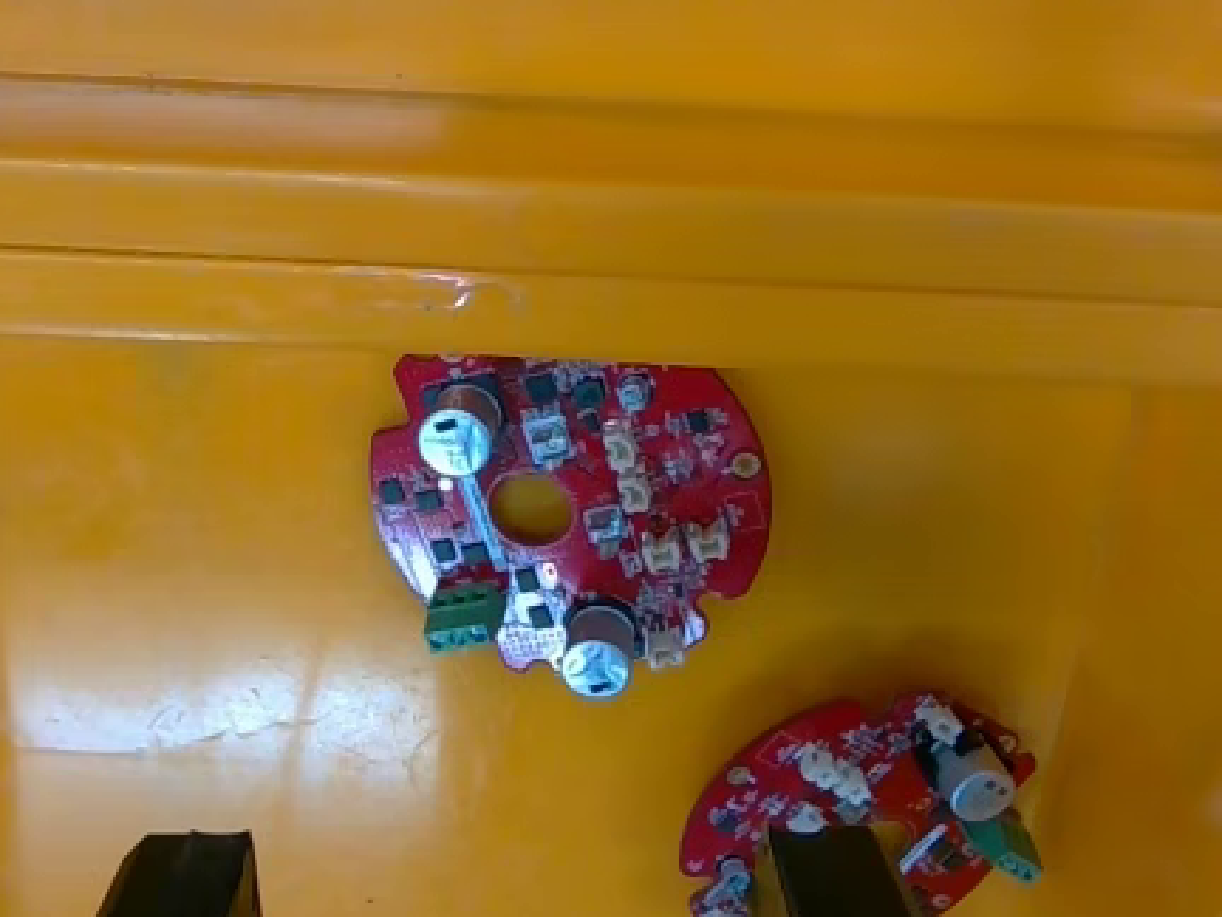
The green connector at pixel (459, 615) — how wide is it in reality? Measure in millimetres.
17 millimetres
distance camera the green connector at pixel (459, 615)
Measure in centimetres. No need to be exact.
26 centimetres
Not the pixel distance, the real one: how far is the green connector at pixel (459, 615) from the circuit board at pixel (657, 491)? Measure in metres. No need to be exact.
0.05 metres
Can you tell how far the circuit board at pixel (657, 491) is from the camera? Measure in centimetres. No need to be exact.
25 centimetres
